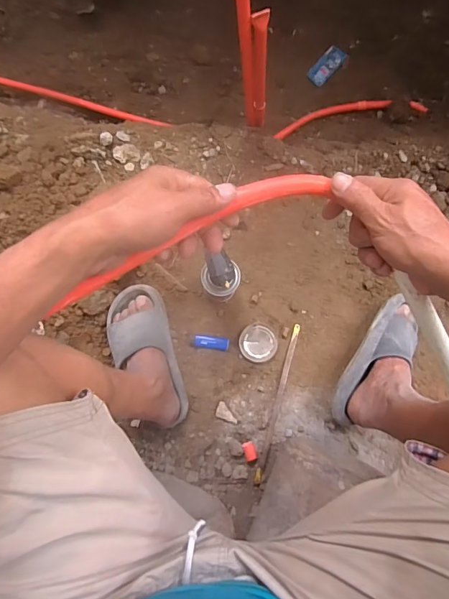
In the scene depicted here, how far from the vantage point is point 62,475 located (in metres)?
0.400

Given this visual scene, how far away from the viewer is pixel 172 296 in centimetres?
83.1

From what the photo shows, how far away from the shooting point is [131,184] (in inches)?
11.87

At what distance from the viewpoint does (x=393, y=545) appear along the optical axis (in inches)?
14.90

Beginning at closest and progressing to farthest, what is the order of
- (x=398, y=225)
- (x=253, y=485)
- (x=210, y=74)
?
(x=398, y=225), (x=253, y=485), (x=210, y=74)

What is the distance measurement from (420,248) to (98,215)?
247 mm

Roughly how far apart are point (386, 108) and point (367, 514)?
102.1 centimetres

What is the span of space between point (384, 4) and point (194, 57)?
54.2cm

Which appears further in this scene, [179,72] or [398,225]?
[179,72]

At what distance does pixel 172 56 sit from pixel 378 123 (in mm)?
630

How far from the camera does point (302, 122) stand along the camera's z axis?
3.553ft

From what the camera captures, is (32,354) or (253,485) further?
(253,485)

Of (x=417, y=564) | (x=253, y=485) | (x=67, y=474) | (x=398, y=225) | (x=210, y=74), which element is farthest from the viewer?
(x=210, y=74)

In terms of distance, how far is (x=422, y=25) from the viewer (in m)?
0.977

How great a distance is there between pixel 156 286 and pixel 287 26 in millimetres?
865

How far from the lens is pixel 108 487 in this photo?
0.434 meters

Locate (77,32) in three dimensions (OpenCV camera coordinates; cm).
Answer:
(-42.5, -77.9, 114.3)

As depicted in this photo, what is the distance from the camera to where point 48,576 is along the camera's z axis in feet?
1.256

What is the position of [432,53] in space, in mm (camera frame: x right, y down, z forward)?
(561, -663, 998)

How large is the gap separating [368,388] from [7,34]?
1378mm

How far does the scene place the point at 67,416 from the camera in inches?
16.51

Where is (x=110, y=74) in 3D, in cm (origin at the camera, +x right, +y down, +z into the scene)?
(-33.5, -67.1, 116.7)

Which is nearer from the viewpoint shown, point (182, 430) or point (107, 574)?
point (107, 574)
